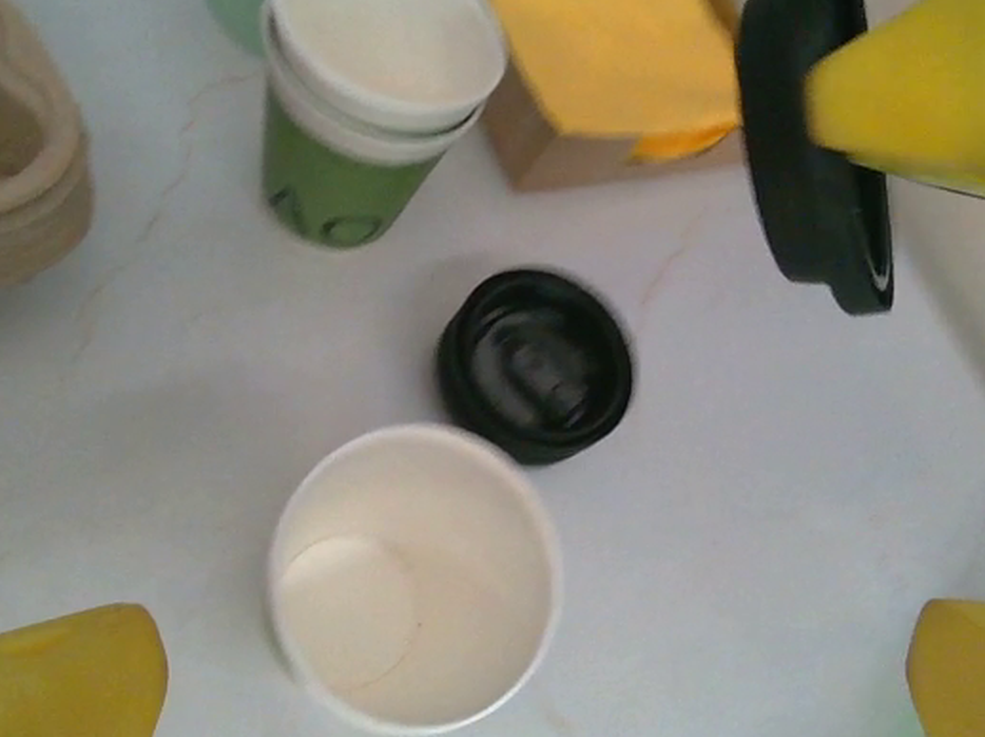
Query: How far is the fingertip position from the brown moulded cardboard cup carrier located at <2, 198> (centimeters)? Return JSON.
Result: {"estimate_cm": 22.7}
Query: After going 11 cm forward, am I still short of the black lid located at <531, 356>? Return JSON.
Result: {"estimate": true}
